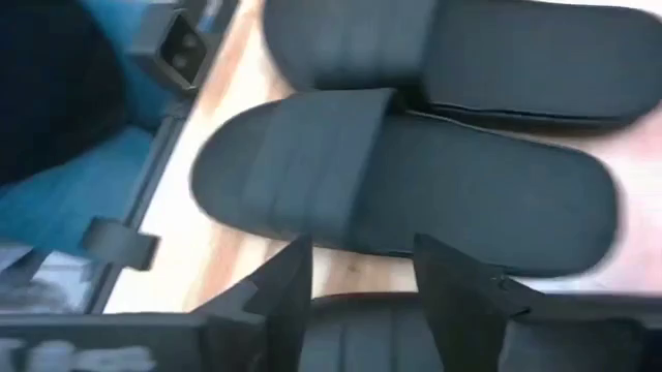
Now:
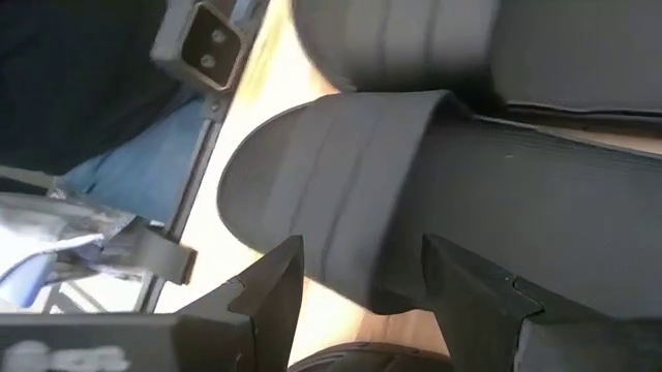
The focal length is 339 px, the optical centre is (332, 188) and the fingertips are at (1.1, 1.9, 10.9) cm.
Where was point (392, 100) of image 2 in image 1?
[352, 96]
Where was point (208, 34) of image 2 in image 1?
[181, 38]
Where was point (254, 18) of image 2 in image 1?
[217, 31]
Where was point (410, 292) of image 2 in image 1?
[368, 241]
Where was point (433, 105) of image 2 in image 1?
[386, 100]
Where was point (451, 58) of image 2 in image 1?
[395, 64]
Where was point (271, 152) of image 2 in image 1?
[242, 142]
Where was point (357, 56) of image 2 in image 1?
[320, 59]
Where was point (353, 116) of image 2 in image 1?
[319, 109]
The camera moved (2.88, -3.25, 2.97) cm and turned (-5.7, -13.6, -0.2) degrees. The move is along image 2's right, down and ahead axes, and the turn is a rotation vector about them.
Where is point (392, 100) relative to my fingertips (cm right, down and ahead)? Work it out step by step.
Match in image 1: (352, 96)
Lens distortion: small
Corrected for the turn = (352, 96) rotated by (5.7, 13.6, 0.2) degrees = (438, 54)
Shift in x = 438 - 392 = 46 px
Pixels from centre = 438 - 332 = 106 px
Depth = (focal length * move right - pixels from centre * move ahead) / shift = (339 * 2.88 - 106 * 2.97) / 46 = (976.32 - 314.82) / 46 = 661.5 / 46 = 14.4 cm
Right of the camera = (x - centre x) * depth / focal length = (392 - 332) * 14.4 / 339 = 2.5 cm
Down from the camera = (y - centre y) * depth / focal length = (100 - 188) * 14.4 / 339 = -3.7 cm
Offset = (right, down, depth) - fingertips = (2.5, -3.7, 14.4) - (1.1, 1.9, 10.9) = (1.4, -5.6, 3.5) cm
Would closing now pinch that exact spot? no
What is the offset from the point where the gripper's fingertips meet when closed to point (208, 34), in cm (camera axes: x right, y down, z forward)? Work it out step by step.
Match in image 1: (181, 38)
Lens distortion: small
Corrected for the turn = (181, 38) rotated by (5.7, 13.6, 0.2) degrees = (265, 8)
Shift in x = 265 - 208 = 57 px
Pixels from centre = 265 - 332 = -67 px
Depth = (focal length * move right - pixels from centre * move ahead) / shift = (339 * 2.88 - (-67) * 2.97) / 57 = (976.32 - (-198.99)) / 57 = 1175.31 / 57 = 20.6 cm
Right of the camera = (x - centre x) * depth / focal length = (208 - 332) * 20.6 / 339 = -7.5 cm
Down from the camera = (y - centre y) * depth / focal length = (34 - 188) * 20.6 / 339 = -9.4 cm
Offset = (right, down, depth) - fingertips = (-7.5, -9.4, 20.6) - (1.1, 1.9, 10.9) = (-8.6, -11.3, 9.7) cm
Would closing now pinch that exact spot? no
